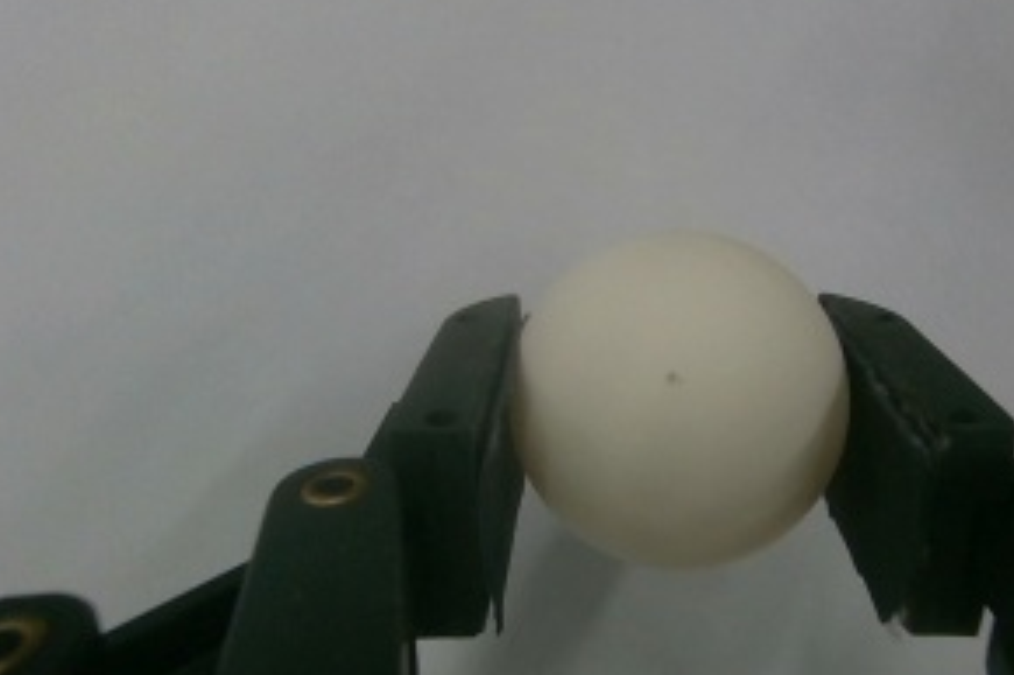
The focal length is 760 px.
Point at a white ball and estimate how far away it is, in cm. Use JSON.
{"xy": [680, 407], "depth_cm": 6.6}
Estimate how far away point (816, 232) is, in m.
0.17
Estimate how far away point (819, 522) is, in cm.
13.2
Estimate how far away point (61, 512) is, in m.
0.12
